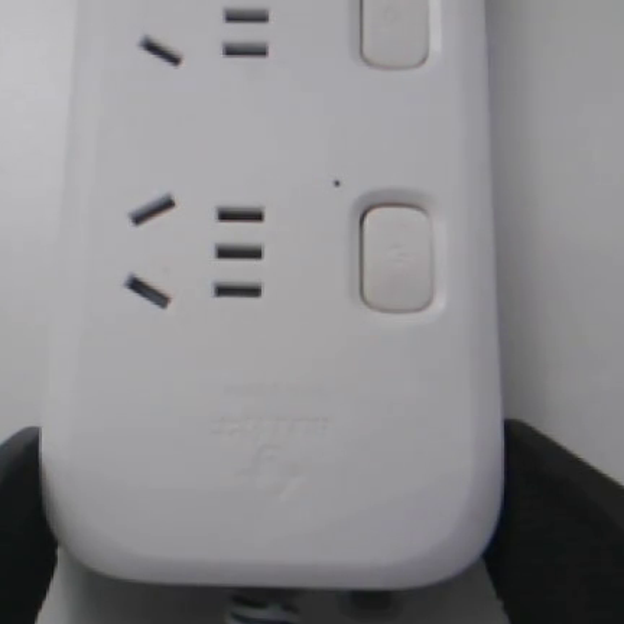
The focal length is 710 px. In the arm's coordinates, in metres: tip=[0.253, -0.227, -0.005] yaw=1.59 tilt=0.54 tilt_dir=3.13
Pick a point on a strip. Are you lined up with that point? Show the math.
Strip: at (266, 361)
Where the gripper would land: (273, 504)
Error right in the picture ≈ -0.002 m
Error up in the picture ≈ 0.022 m
Picture right, in the arm's axes = (cos(yaw), sin(yaw)) = (cos(1.59), sin(1.59)) = (-0.019, 1.000)
Picture up, in the arm's axes = (-sin(yaw), cos(yaw)) = (-1.000, -0.019)
Move = error right * picture right + error up * picture up = -0.002 * (-0.019, 1.000) + 0.022 * (-1.000, -0.019) = (-0.022, -0.002) m
Target = tip + move = (0.253, -0.227) + (-0.022, -0.002) = (0.231, -0.229) m
Length of the move = sqrt((-0.022)^2 + (-0.002)^2) = 0.022 m
Lined up (within 0.02 m)? 0.022 >= 0.02, so no
